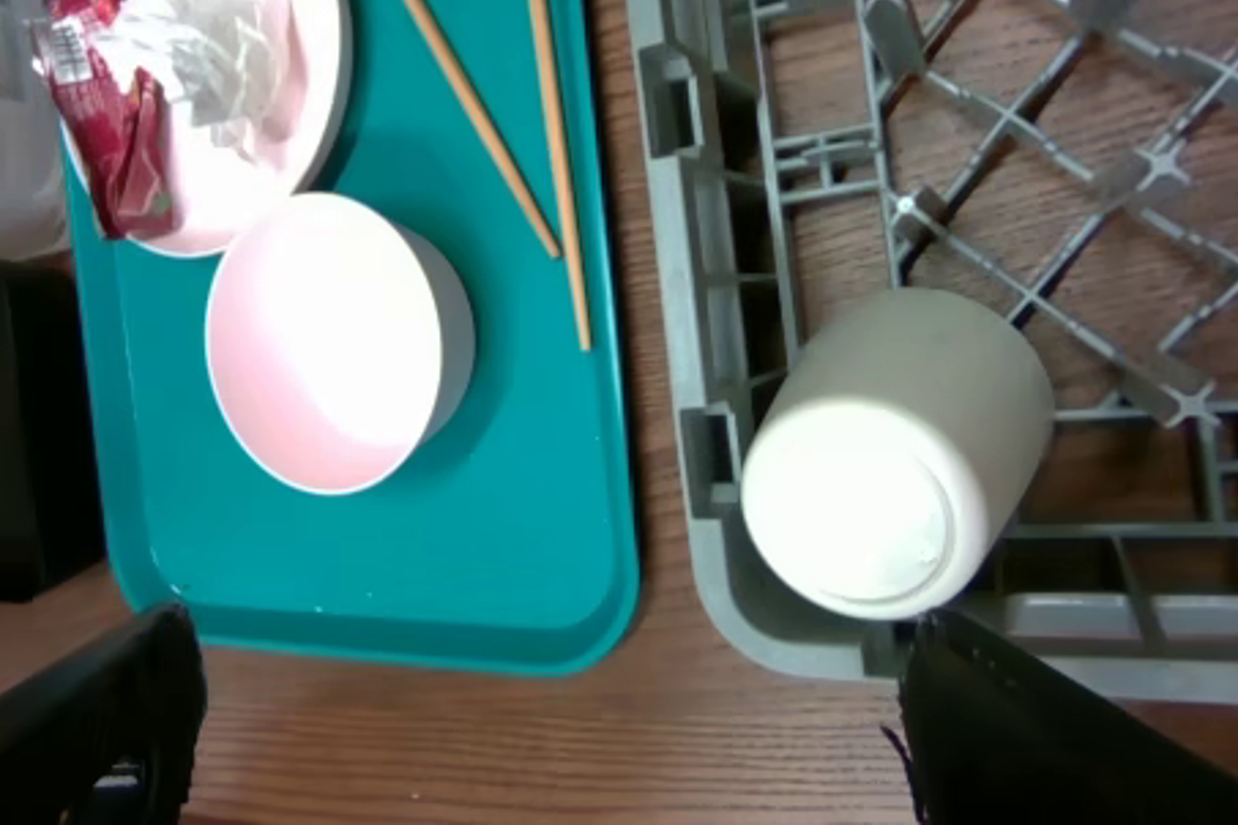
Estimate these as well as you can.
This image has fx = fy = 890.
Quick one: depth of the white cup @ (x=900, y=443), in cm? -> 20
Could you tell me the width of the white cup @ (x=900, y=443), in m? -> 0.06
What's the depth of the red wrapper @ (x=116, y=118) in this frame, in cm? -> 43
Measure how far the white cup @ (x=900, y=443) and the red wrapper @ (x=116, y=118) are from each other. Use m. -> 0.39
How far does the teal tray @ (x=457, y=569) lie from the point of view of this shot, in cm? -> 39
